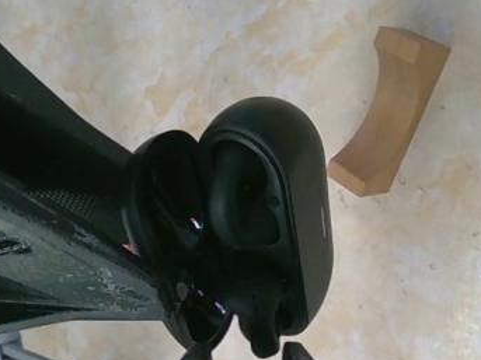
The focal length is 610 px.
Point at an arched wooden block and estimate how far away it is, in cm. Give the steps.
Pixel: (365, 167)
Edges: (350, 190), (416, 35)
Span in pixels = √((416 - 350)² + (190 - 35)²) = 168 px
True span ≈ 7.6 cm
Distance from the camera = focal length · true span / span in pixels = 610 · 7.6 / 168 = 27.6 cm
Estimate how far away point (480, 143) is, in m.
0.273
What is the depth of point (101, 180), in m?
0.153
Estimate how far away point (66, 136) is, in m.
0.149
